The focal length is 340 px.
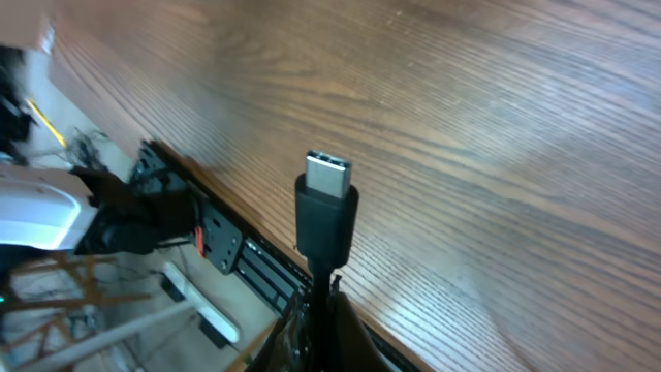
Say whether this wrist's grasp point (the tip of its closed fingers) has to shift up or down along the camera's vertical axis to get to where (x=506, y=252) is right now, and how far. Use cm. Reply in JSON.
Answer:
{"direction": "down", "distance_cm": 2.1}

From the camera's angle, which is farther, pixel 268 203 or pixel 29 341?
pixel 29 341

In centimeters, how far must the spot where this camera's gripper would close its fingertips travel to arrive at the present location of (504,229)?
23.1

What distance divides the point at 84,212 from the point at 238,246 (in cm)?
16.3

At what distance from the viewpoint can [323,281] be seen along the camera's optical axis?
3.58 inches

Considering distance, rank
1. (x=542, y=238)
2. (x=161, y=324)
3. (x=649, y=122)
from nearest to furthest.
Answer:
(x=649, y=122)
(x=542, y=238)
(x=161, y=324)

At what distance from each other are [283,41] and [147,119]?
29.4cm

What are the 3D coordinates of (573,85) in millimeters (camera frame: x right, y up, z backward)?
(179, 72, -242)

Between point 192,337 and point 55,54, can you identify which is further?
point 192,337

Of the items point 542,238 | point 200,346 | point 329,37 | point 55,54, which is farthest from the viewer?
point 200,346

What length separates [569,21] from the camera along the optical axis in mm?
240

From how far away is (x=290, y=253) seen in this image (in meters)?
0.397

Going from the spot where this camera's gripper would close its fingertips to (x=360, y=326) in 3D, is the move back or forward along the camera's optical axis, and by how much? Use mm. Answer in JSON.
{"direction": "back", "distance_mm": 24}

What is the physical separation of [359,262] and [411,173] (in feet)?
0.360

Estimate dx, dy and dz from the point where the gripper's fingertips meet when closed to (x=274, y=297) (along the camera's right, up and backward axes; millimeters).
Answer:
(-63, -99, -303)

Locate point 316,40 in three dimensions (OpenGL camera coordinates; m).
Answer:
(-0.012, 0.152, -0.354)

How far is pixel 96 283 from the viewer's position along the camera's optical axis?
207.5cm

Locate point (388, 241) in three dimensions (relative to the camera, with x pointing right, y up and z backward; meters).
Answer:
(0.060, -0.056, -0.330)

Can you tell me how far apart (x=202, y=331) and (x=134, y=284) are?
0.592 metres

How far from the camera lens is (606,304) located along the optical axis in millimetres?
243

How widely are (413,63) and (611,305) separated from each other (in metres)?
0.243

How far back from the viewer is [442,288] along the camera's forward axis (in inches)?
12.05

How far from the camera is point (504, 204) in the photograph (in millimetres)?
273

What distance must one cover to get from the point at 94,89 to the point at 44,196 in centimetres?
43.9

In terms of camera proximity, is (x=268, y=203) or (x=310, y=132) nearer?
(x=310, y=132)

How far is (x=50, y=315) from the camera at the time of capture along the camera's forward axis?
1.849 m

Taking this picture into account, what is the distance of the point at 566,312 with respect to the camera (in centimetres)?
25.7
